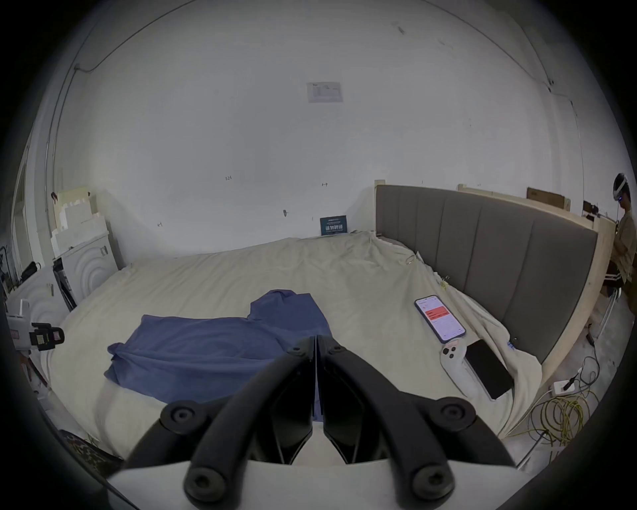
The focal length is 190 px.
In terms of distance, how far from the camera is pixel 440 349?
331 millimetres

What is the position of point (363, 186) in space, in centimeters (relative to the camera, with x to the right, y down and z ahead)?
(29.7, -45.8, 117.1)

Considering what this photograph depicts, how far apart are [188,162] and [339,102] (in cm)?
106.8

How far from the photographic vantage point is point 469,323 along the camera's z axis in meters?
0.352

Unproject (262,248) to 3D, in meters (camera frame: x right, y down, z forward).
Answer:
(-0.330, -0.041, 1.073)

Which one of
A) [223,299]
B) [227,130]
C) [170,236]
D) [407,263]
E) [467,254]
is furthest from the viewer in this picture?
[170,236]

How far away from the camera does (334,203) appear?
46.88 inches

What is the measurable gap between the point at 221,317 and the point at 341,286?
1.299 feet

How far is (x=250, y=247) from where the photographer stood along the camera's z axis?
3.717 ft

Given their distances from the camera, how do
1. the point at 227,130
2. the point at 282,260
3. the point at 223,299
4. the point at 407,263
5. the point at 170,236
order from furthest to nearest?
1. the point at 170,236
2. the point at 227,130
3. the point at 282,260
4. the point at 407,263
5. the point at 223,299

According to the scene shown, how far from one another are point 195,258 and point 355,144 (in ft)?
4.140

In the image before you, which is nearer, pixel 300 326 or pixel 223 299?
pixel 300 326

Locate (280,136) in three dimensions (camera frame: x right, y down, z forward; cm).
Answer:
(-23.4, -72.9, 100.0)

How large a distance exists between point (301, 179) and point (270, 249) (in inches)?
18.72

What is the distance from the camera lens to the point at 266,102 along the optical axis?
0.897 metres

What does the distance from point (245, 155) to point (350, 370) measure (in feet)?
4.107

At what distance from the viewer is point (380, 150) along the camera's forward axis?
1.091m

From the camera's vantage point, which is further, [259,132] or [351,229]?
[351,229]

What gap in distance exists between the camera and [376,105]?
0.967 meters

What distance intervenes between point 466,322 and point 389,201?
2.321 feet

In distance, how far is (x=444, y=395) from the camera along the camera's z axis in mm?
232

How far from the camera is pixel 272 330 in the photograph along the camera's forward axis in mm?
432
